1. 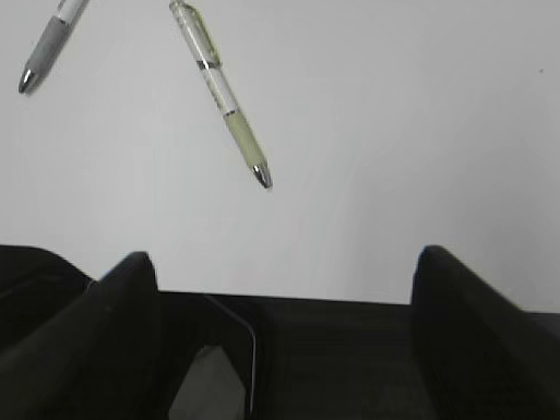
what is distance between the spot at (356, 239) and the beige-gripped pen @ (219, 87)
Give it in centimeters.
13.2

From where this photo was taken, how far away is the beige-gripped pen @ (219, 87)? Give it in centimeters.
34.1

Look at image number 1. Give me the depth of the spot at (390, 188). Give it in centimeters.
34.7

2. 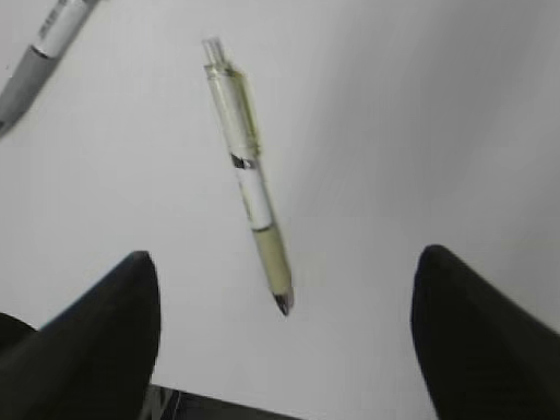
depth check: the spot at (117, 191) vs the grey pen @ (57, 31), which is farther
spot at (117, 191)

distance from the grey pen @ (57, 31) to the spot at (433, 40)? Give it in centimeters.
16.6

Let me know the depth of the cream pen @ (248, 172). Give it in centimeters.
25.8

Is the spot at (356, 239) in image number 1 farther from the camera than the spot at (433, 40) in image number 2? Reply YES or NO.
YES

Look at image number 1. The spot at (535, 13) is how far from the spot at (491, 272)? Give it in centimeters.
17.2

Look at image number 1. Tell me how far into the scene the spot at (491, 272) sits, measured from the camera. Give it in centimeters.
34.6

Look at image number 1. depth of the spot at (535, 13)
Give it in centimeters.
34.4

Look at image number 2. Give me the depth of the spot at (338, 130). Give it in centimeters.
25.6

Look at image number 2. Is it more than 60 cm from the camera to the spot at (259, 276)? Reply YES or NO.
NO

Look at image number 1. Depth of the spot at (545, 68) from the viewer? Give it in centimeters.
34.4

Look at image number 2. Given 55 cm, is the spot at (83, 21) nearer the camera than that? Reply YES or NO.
YES

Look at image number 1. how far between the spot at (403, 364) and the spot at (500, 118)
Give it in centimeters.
85.9

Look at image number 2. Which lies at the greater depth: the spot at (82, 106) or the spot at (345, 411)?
spot at (345, 411)

